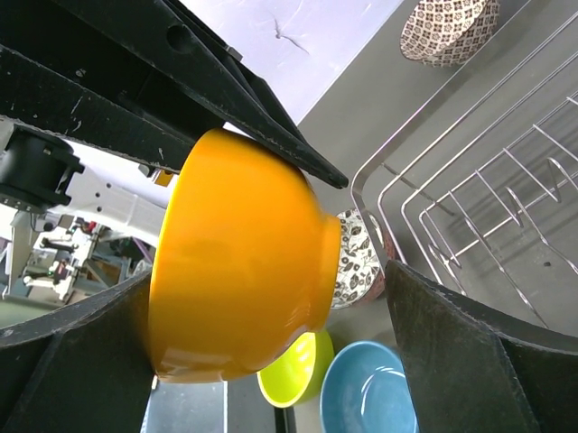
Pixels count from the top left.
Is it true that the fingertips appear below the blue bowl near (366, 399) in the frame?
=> No.
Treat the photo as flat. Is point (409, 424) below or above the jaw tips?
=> In the photo, point (409, 424) is below the jaw tips.
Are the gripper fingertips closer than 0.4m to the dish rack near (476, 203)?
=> yes
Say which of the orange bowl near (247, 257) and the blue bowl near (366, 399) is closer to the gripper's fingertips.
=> Of the orange bowl near (247, 257) and the blue bowl near (366, 399), the one closer to the gripper's fingertips is the orange bowl.
